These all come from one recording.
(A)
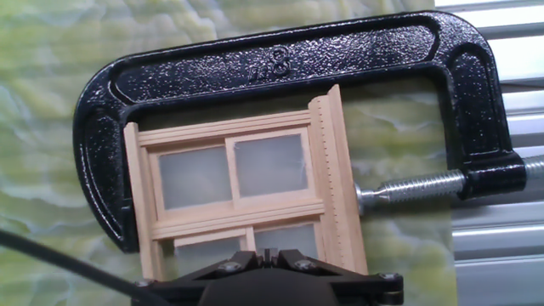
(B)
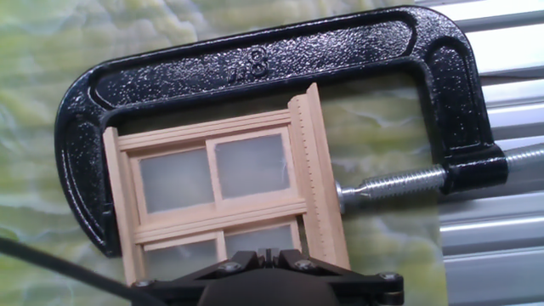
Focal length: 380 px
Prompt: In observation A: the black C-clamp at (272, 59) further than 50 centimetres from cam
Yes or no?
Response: No.

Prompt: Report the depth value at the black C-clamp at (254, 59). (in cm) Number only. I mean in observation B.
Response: 27.0

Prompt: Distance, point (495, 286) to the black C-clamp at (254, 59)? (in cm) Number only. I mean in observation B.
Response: 23.1

